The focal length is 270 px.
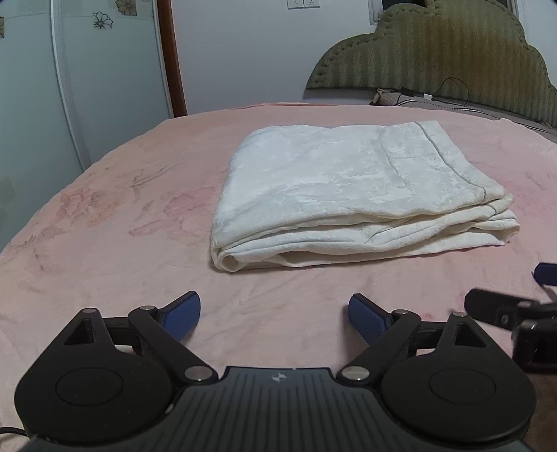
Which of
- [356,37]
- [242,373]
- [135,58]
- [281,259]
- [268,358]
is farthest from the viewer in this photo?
[356,37]

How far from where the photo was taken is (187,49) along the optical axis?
125.2 centimetres

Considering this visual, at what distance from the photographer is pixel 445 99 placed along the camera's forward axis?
1.186 metres

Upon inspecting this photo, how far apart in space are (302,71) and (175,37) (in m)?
0.787

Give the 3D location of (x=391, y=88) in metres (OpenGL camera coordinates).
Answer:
(0.618, 0.756, -1.233)

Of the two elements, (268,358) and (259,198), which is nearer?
(268,358)

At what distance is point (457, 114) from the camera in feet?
2.070

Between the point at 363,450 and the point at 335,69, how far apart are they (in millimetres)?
1544

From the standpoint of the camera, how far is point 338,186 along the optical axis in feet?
0.717

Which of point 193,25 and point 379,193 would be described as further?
point 193,25

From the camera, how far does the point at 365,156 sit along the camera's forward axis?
0.267 meters

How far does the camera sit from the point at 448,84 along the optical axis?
1.152 metres

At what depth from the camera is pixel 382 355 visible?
0.224ft

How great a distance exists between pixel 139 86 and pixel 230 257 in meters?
1.242

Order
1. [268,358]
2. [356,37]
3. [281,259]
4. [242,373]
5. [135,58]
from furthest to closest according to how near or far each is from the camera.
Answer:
[356,37]
[135,58]
[281,259]
[268,358]
[242,373]

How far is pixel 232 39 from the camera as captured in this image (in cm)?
122.1

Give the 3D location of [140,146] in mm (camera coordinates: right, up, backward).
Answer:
(-278, 161, -471)

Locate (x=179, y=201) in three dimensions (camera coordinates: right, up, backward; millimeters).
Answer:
(-106, 26, -274)

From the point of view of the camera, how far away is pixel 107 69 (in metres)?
0.754

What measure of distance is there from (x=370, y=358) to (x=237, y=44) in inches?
63.05

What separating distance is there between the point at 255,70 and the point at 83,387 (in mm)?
1579

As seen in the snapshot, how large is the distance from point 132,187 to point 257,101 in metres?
1.310

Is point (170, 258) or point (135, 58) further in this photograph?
point (135, 58)
